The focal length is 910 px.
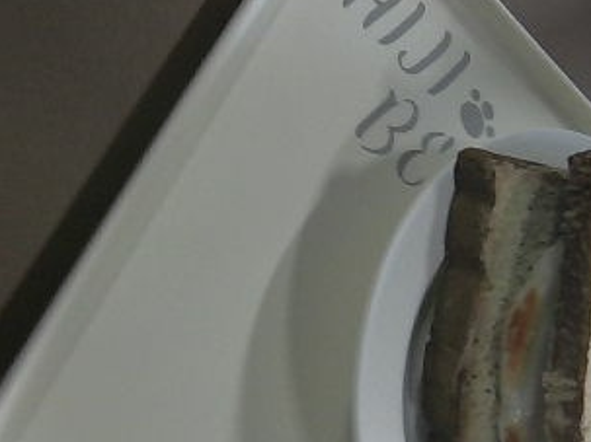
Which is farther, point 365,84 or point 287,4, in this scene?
point 365,84

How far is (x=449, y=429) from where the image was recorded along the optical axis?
0.305m

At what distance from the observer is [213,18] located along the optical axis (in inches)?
10.69

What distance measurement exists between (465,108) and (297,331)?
0.375 feet

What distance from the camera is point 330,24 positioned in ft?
0.985

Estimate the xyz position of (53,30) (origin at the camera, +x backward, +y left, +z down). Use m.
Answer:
(-0.239, 0.064, -0.050)

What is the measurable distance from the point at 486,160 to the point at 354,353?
0.265 ft

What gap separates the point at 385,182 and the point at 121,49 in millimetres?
106

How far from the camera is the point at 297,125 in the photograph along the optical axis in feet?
0.953

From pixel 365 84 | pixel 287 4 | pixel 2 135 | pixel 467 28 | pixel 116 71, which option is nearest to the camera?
pixel 2 135

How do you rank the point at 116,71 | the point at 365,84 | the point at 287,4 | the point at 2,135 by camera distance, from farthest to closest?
the point at 365,84 → the point at 287,4 → the point at 116,71 → the point at 2,135

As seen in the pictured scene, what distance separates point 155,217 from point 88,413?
0.056 metres

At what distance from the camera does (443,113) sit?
1.098 feet

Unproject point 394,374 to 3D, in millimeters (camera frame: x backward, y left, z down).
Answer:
(-308, -34, 52)

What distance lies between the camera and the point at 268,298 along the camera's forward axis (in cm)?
28.2

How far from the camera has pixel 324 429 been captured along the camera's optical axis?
29.3cm

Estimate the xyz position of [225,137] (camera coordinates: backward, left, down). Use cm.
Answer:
(-27.3, 2.1, -2.5)

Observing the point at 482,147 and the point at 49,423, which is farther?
the point at 482,147

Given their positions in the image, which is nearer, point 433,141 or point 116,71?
point 116,71

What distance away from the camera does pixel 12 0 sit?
23.2 cm

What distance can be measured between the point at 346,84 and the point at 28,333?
13.4cm

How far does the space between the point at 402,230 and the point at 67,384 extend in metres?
0.128

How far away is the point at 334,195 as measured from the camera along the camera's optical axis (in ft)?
0.983
